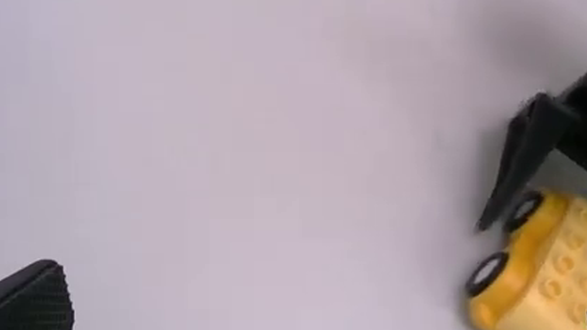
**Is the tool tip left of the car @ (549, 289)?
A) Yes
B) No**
A

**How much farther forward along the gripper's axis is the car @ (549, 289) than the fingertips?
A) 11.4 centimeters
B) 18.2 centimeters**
A

